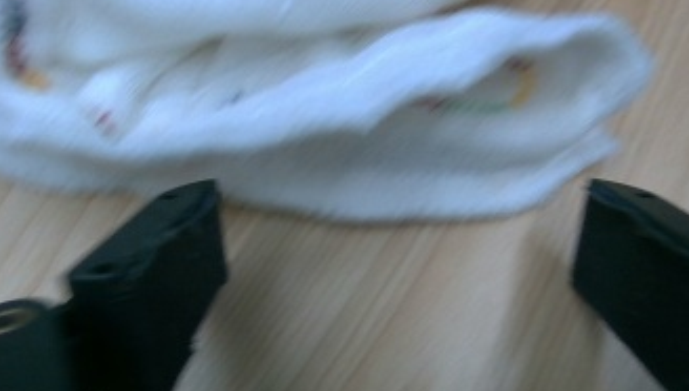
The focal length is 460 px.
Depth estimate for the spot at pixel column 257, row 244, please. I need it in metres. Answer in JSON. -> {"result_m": 0.104}
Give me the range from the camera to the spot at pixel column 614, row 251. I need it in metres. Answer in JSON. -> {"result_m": 0.074}
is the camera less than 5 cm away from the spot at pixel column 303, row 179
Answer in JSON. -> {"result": false}
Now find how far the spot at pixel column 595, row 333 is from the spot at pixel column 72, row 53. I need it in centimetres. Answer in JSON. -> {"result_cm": 14.2}
